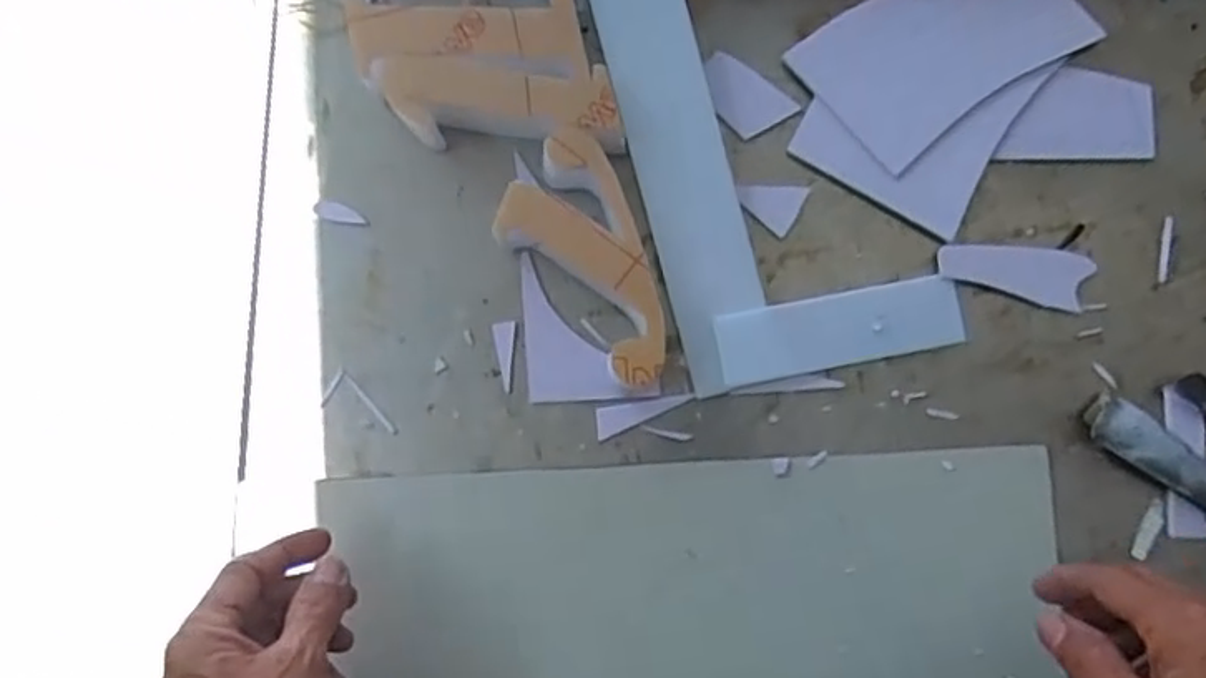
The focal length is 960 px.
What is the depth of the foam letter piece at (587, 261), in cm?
51.0
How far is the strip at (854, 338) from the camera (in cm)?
52.1
